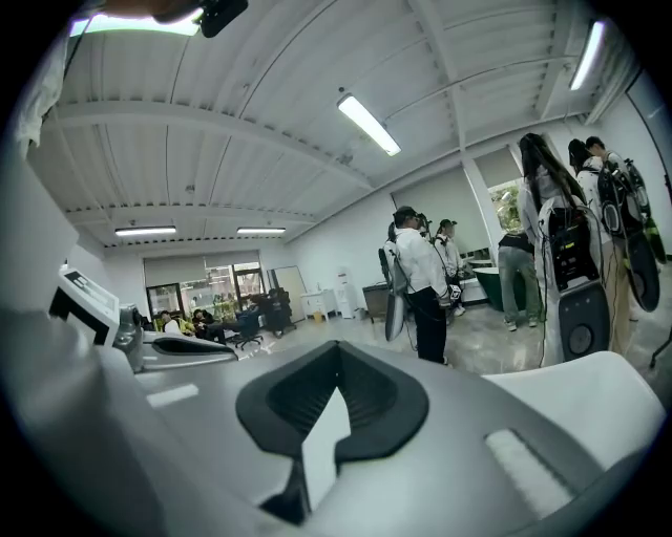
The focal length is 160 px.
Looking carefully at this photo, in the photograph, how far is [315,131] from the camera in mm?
1611

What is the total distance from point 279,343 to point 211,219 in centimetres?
302.8

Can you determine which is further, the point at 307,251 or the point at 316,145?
the point at 307,251

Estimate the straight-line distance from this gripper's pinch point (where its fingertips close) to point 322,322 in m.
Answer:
4.056

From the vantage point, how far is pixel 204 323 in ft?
8.782

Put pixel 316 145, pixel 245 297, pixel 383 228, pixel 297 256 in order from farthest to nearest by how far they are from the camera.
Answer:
1. pixel 297 256
2. pixel 245 297
3. pixel 383 228
4. pixel 316 145

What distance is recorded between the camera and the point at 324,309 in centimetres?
407.3

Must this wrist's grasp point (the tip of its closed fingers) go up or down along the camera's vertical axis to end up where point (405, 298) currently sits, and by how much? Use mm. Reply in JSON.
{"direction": "down", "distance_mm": 213}

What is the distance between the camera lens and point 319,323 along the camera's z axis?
153.53 inches

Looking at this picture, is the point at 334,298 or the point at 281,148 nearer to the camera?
the point at 281,148

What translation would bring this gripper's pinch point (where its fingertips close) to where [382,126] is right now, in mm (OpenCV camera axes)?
(476, -1580, 1285)

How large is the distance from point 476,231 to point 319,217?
3548 mm

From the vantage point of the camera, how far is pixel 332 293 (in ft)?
14.127

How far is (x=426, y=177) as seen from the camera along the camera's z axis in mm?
2699

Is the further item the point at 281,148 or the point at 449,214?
the point at 449,214

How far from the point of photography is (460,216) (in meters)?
2.453

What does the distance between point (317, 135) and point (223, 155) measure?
1.216 metres

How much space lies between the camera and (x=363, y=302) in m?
3.688

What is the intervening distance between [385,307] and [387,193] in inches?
91.44

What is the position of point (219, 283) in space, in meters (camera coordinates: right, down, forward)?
(-3.280, 0.511, 3.743)

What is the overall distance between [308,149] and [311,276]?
3.519 m

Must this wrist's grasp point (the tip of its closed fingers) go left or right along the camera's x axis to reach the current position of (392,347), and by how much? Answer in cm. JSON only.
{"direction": "right", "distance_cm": 69.3}

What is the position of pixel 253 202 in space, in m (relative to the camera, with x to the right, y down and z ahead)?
(-1.685, -1.215, 2.772)

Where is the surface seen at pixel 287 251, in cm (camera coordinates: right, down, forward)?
(-175.7, -46.3, 513.8)

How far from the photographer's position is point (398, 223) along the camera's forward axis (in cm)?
126.8

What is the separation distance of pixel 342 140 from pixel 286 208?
6.605ft

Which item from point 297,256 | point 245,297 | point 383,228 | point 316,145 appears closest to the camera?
point 316,145
